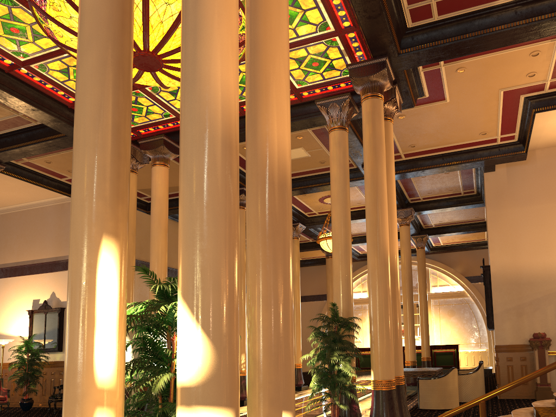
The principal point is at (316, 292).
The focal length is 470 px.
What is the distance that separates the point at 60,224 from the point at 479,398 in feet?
45.4

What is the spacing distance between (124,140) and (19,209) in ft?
47.9

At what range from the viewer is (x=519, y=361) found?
11.8 meters

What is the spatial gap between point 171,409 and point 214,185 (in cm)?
164

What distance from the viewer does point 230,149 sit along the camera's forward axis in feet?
9.03

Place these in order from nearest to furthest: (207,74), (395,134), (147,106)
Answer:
(207,74), (147,106), (395,134)

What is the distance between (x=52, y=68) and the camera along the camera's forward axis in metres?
7.81

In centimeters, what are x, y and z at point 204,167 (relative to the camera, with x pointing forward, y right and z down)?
(266, -63, -71)

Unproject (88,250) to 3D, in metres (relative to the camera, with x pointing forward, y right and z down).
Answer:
(2.90, -1.39, -0.26)

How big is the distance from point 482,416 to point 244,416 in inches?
258

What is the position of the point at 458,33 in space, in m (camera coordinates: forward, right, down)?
(7.03, 2.08, -3.85)

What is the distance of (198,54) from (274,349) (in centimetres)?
192

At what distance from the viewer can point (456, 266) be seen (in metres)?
23.4

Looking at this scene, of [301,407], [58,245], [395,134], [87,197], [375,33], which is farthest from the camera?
[58,245]

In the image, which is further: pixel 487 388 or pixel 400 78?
pixel 487 388

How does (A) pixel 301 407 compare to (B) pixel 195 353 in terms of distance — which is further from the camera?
(A) pixel 301 407

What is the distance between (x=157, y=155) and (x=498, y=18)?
676 cm

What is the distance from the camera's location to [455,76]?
335 inches

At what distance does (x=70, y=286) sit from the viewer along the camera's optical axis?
2900mm

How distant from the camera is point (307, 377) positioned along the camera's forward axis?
22116 mm

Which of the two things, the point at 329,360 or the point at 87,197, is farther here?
the point at 329,360

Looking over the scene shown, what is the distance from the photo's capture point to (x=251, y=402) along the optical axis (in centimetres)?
332

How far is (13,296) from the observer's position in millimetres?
14751
